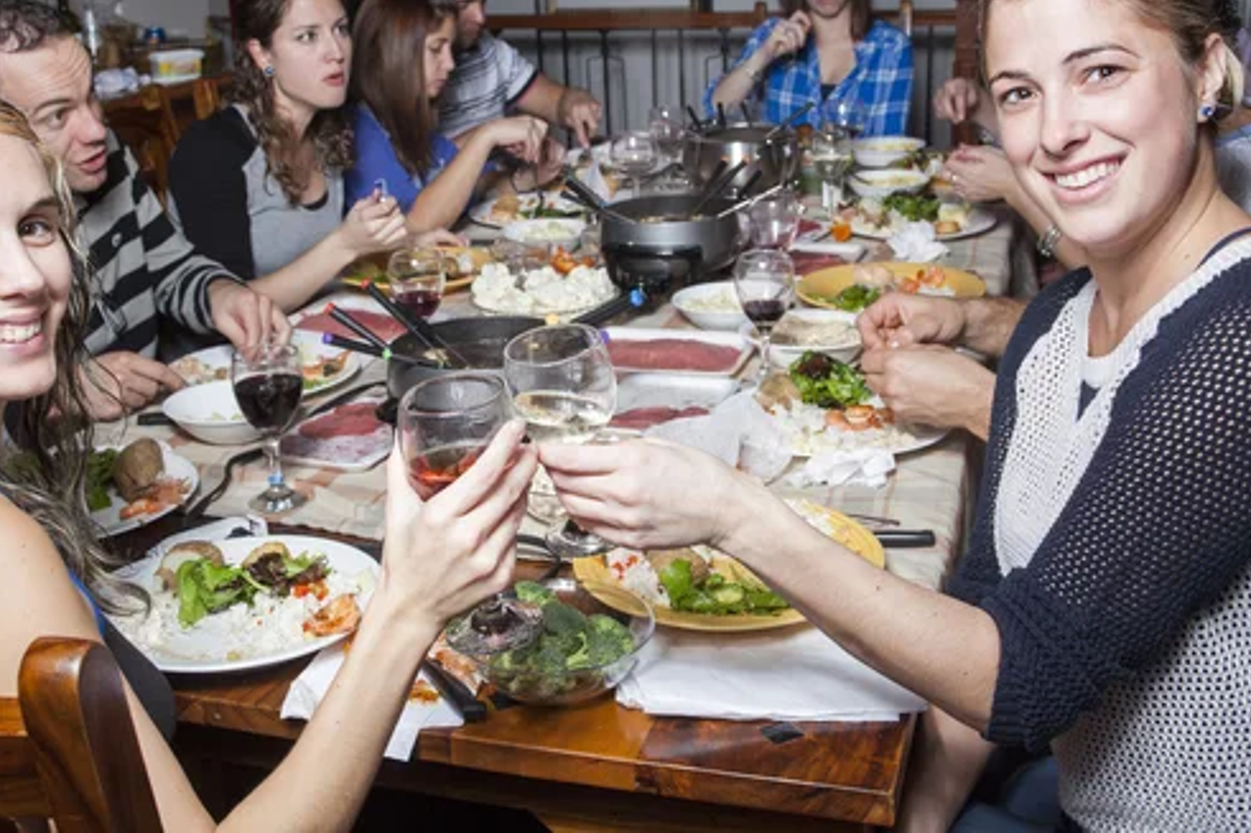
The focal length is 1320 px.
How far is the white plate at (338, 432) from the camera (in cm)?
174.6
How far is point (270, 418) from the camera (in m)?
1.66
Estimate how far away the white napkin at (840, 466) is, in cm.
161.3
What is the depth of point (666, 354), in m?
2.05
